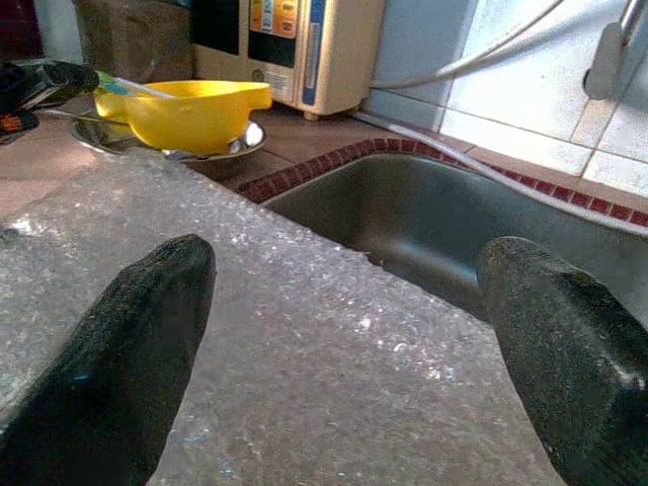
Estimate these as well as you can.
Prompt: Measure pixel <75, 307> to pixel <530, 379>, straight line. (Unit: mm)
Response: It comes to 170 millimeters.

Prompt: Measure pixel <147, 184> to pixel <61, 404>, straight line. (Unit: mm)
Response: It comes to 210 millimeters.

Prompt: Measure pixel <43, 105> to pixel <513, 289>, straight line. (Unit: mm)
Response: It comes to 286 millimeters.

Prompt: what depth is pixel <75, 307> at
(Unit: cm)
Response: Roughly 17.0 centimeters.

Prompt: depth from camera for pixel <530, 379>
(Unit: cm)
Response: It's about 8.0 centimeters away.

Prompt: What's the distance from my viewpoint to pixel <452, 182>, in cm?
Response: Looks like 49.5 centimeters.

